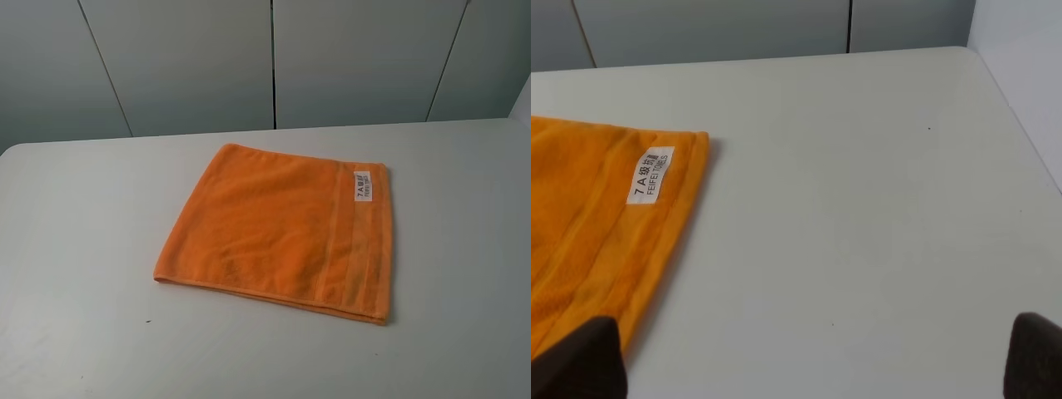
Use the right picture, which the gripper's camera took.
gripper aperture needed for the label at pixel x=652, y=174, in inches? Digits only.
1.1
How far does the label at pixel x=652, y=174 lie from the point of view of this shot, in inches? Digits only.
18.5
